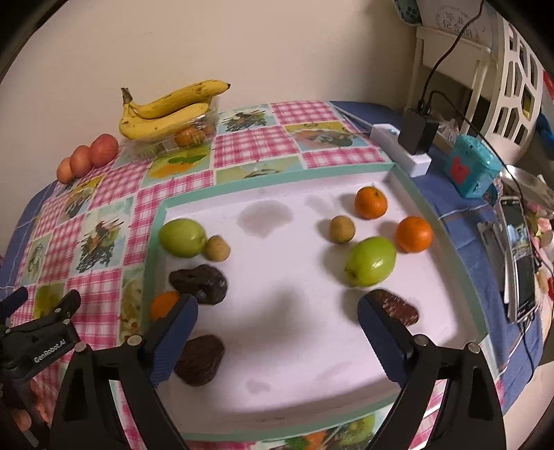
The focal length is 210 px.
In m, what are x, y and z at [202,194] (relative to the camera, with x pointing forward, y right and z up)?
(0.223, -0.082, 0.049)

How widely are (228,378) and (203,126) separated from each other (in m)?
0.352

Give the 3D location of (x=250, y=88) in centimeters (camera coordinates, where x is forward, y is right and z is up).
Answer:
(39.3, -5.9, 33.9)

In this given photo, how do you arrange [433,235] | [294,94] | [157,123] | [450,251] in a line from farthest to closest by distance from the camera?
1. [294,94]
2. [157,123]
3. [433,235]
4. [450,251]

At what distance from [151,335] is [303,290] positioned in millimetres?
133

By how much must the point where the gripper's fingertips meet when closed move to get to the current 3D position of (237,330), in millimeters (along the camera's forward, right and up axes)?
(32, -33, -40)

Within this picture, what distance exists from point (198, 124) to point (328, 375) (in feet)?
1.237

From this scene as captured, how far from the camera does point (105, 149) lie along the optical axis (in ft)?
1.080

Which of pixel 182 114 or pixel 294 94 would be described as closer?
pixel 182 114

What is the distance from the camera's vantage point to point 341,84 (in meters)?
0.410

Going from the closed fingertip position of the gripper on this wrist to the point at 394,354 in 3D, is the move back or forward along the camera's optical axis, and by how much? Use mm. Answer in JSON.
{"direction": "back", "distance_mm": 66}

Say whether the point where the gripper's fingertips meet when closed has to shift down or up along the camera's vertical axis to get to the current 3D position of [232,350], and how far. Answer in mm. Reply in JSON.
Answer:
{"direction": "down", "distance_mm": 55}

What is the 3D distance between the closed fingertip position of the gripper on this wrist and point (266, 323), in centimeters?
4.9

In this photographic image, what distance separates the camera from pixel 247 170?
0.887 ft

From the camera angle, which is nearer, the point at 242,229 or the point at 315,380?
the point at 315,380

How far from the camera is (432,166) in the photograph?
0.935 feet

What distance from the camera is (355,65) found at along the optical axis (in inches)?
14.48

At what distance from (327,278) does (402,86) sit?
1.979ft

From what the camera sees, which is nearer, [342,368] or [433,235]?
[342,368]

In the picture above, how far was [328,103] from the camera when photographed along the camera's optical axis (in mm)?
411

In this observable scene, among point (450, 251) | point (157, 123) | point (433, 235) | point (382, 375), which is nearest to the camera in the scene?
point (382, 375)

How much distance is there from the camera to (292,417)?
0.389 ft

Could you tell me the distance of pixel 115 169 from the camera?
0.332 metres

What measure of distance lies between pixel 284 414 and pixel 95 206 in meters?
0.398

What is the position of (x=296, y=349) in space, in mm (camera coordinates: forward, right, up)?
(150, 16, -88)

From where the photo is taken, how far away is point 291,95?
0.423m

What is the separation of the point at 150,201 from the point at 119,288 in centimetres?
12.8
